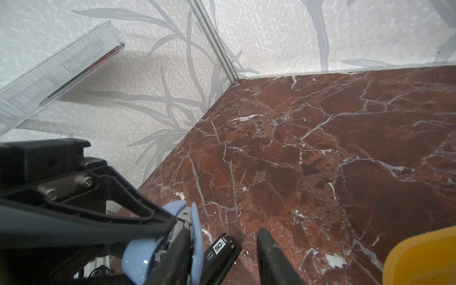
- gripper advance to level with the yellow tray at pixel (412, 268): 0.7 inches
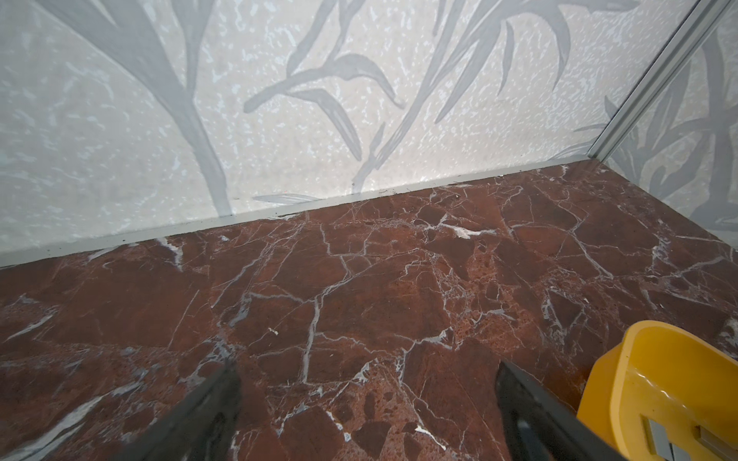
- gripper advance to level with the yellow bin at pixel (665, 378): 4.0 inches
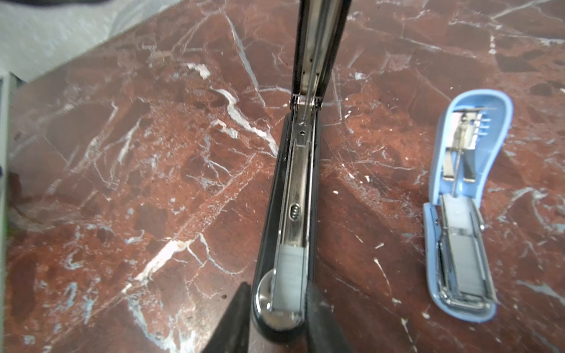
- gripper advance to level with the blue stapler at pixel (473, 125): 1.9 inches
